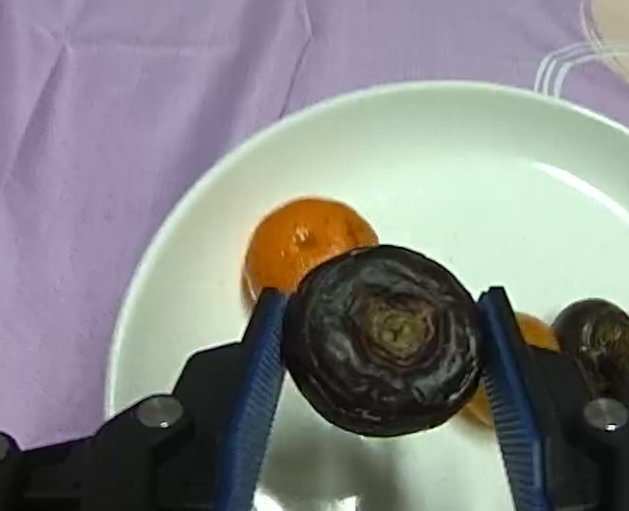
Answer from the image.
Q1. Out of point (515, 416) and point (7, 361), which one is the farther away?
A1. Point (7, 361)

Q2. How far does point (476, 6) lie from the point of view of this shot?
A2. 32.1 cm

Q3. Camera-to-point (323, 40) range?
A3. 29.2 cm

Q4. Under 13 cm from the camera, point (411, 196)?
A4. No

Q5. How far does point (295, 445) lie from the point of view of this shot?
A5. 18.9 cm

